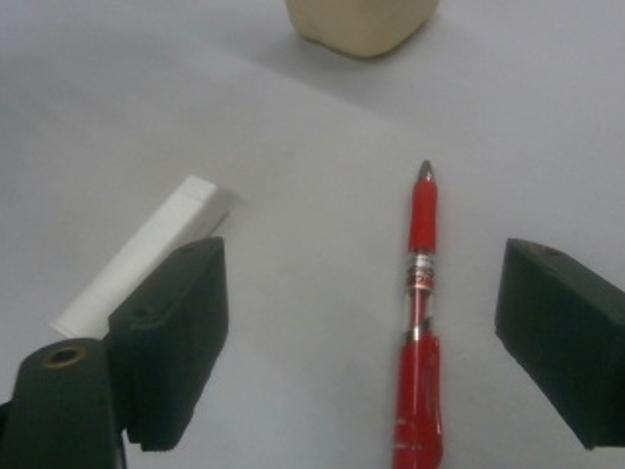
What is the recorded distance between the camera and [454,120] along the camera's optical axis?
23.2cm

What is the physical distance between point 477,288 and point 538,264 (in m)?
0.096

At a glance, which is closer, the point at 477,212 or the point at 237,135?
the point at 477,212

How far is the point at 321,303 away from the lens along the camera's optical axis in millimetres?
180

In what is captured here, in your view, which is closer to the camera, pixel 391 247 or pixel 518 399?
pixel 518 399

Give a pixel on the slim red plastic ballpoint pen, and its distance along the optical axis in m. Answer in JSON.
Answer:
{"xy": [418, 323], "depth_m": 0.160}

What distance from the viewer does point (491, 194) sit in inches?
7.88

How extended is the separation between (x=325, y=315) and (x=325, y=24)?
190 millimetres

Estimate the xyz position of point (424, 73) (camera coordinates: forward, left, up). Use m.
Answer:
(0.258, -0.069, 0.099)

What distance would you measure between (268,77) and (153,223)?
0.136 m

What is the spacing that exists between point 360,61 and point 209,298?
0.755 ft

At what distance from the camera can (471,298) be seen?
0.173m

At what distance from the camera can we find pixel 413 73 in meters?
0.259

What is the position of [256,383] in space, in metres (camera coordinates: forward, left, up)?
(0.165, 0.021, -0.058)

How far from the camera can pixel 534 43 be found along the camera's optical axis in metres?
0.261

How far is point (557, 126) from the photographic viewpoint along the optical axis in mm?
220

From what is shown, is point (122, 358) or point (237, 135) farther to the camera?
point (237, 135)

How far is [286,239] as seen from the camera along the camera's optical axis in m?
0.201
